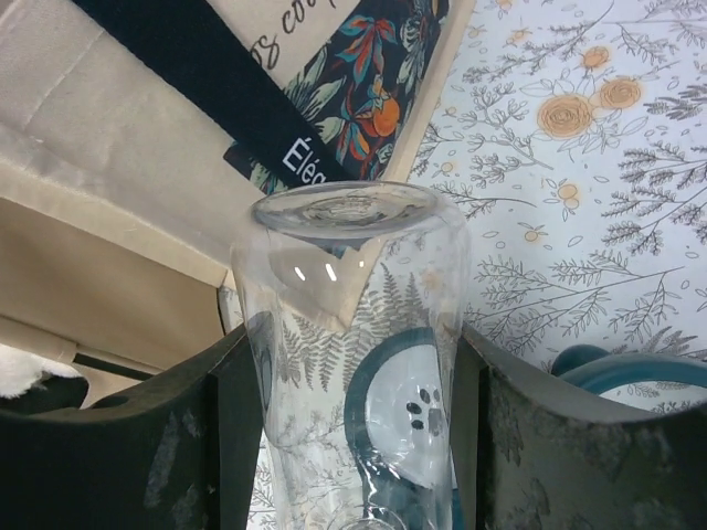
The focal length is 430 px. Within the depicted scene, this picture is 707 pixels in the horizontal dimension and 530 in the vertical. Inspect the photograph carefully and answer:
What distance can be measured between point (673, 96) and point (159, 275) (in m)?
0.404

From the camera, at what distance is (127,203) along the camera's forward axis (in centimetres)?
18.3

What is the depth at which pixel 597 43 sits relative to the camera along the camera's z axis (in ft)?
1.123

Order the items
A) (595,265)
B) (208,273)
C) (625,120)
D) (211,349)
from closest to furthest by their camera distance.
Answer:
(211,349)
(595,265)
(625,120)
(208,273)

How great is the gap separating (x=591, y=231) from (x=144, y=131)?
28.3 cm

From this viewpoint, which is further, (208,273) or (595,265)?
(208,273)

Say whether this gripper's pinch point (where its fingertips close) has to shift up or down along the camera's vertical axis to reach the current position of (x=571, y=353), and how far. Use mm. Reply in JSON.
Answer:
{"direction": "down", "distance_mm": 35}

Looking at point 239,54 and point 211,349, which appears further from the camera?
point 239,54

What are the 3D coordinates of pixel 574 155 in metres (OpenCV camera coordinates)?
(0.163, -0.086, 0.322)

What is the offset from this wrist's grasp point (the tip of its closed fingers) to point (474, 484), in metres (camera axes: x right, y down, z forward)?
(0.029, 0.030, -0.050)

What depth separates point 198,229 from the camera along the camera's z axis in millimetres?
220

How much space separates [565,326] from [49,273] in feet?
1.112

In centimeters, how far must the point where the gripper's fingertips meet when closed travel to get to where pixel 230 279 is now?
26.4

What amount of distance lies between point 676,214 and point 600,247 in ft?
0.170

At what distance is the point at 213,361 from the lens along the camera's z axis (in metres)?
0.098

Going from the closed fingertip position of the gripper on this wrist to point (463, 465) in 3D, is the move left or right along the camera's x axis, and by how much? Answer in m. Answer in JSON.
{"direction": "right", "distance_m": 0.028}

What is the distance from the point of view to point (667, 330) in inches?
10.55

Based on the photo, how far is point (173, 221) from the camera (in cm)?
20.5

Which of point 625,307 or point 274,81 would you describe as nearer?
point 274,81

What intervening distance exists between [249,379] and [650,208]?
0.300m

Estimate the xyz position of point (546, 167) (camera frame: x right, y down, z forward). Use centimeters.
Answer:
(14.3, -7.8, 32.6)

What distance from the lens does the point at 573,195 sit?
1.026ft

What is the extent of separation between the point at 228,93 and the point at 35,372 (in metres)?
0.322

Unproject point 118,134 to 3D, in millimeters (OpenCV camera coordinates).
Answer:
(-98, -56, 176)

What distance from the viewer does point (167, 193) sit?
20.4cm

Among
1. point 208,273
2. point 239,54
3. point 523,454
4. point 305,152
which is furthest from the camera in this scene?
point 208,273

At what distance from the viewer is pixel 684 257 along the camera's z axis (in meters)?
0.277
